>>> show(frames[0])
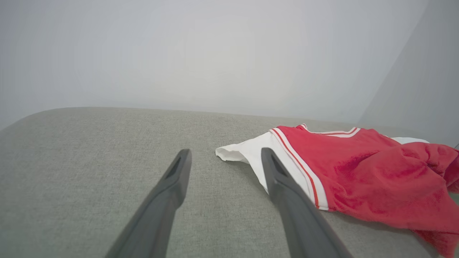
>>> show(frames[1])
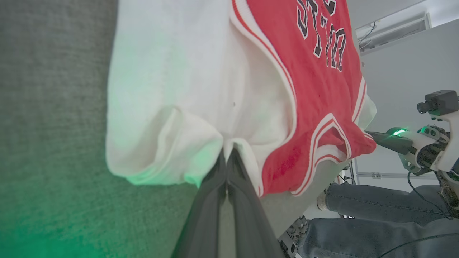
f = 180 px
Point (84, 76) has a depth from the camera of 6.3 cm.
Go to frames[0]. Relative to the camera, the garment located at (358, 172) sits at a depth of 21.8 cm.
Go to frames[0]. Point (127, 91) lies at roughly 47.3 cm from the camera.
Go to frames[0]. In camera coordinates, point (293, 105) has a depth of 59.8 cm.
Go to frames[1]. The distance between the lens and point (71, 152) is 6.2 cm.
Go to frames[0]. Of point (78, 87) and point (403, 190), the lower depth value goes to point (403, 190).
